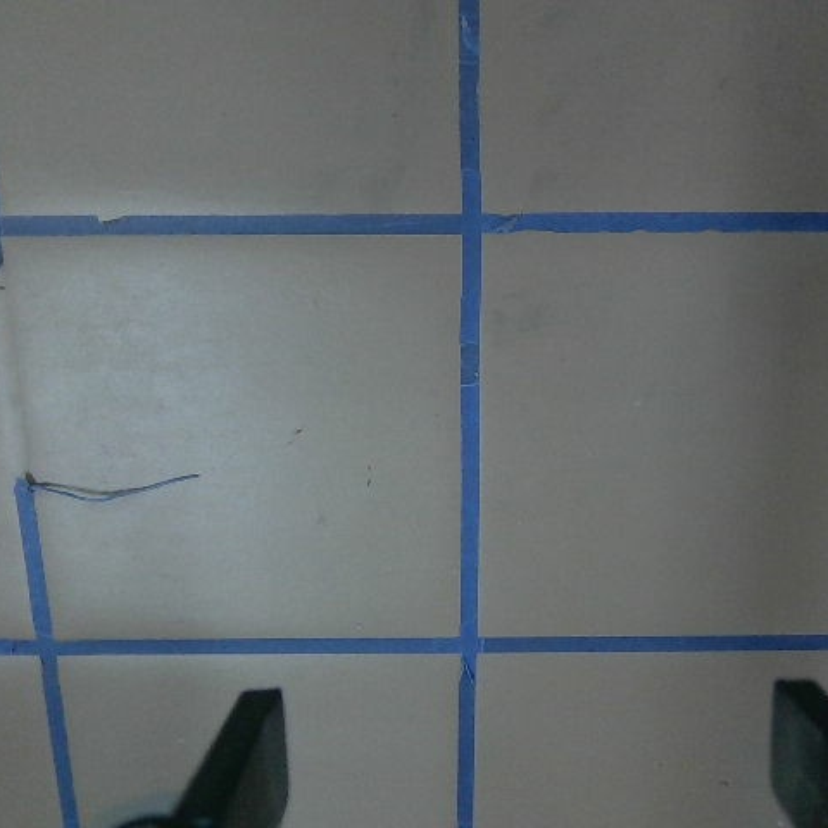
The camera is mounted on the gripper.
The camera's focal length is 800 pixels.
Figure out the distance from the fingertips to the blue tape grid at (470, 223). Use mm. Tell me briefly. About 297 millimetres straight-line.
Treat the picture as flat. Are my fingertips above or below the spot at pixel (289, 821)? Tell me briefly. The fingertips appear above the spot at pixel (289, 821) in the picture.
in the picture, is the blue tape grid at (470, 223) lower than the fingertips No.
